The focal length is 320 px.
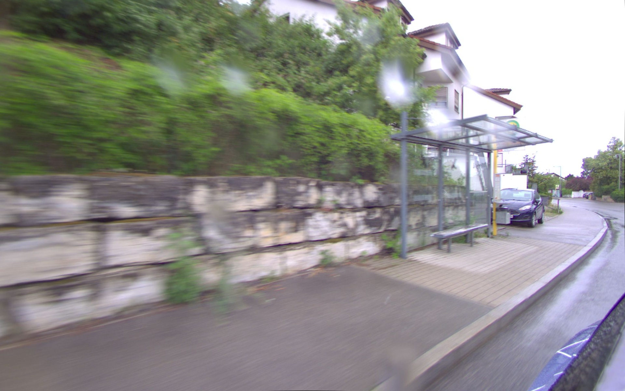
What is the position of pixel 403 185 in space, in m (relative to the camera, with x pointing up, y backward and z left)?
(0.12, -7.17, -2.12)

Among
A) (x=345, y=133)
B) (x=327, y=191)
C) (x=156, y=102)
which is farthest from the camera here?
(x=345, y=133)

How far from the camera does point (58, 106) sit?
11.7 feet

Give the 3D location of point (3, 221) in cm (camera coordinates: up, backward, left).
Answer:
(-26, -295, 278)

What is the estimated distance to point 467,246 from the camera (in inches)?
292

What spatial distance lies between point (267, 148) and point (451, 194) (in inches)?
224

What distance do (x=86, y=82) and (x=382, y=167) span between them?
570cm

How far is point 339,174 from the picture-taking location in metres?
6.58

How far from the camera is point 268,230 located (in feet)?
15.4

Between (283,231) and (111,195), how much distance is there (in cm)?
227

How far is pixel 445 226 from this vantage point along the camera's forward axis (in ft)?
26.5

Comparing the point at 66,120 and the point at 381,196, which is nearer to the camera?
the point at 66,120

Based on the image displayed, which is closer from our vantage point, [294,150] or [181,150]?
[181,150]

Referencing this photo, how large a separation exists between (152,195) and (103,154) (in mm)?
759

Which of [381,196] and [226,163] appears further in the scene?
[381,196]

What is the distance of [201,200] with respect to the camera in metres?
4.19

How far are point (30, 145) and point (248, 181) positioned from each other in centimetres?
246

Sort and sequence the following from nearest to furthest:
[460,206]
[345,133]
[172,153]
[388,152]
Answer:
[172,153] → [345,133] → [388,152] → [460,206]

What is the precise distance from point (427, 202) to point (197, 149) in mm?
5584

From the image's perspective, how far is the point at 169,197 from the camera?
3.91 m

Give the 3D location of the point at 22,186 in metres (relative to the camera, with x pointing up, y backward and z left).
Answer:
(0.05, -3.05, 2.70)

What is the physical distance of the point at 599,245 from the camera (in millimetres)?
8862

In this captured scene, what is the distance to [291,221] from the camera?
4.93m
